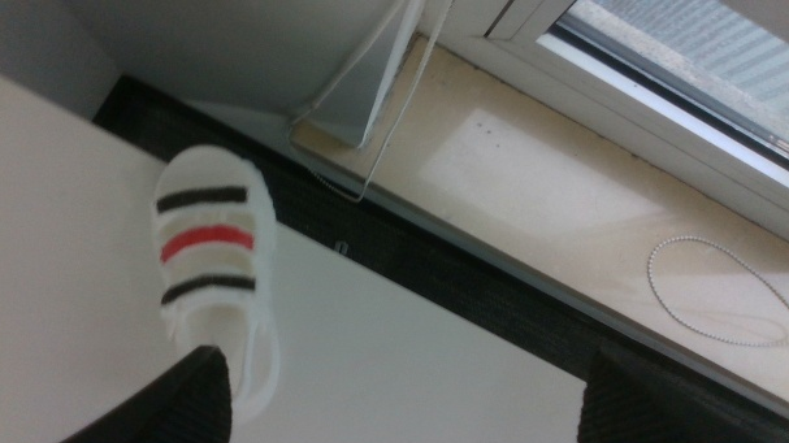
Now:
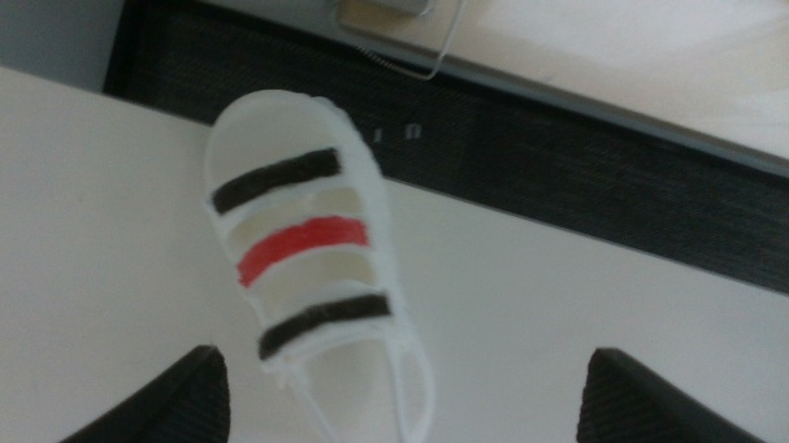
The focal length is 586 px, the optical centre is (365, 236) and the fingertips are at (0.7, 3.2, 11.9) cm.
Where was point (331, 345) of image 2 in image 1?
[211, 302]
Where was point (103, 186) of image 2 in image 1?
[80, 189]
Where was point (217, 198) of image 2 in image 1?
[160, 202]
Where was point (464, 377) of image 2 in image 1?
[307, 380]
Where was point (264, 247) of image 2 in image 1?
[183, 236]
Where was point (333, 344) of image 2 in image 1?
[212, 302]
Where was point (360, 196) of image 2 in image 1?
[256, 219]
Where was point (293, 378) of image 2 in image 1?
[179, 326]
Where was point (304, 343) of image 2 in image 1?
[193, 297]
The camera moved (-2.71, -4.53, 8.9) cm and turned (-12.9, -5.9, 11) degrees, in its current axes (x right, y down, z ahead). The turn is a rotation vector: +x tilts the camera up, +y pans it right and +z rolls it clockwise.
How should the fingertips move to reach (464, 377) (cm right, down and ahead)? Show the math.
Same point in image 1: (307, 380)
Lens distortion: small
Without the rotation = (307, 380) rotated by (12.9, 5.9, -11) degrees = (383, 248)
Shift in y = 248 - 377 = -129 px
Pixels from centre = 248 - 236 = 12 px
Depth = (focal length × move down - pixels from centre × move ahead) / shift = (586 × (-4.53) - 12 × 8.9) / (-129) = (-2654.58 - 106.8) / (-129) = -2761.38 / (-129) = 21.4 cm
Right of the camera = (x - centre x) × depth / focal length = (464 - 365) × 21.4 / 586 = 3.6 cm
Down from the camera = (y - centre y) × depth / focal length = (377 - 236) × 21.4 / 586 = 5.1 cm
From the fingertips = (right, down, depth) - fingertips = (3.6, 5.1, 21.4) - (0.7, 3.2, 11.9) = (2.9, 1.9, 9.5) cm
Would closing now pinch that exact spot? no
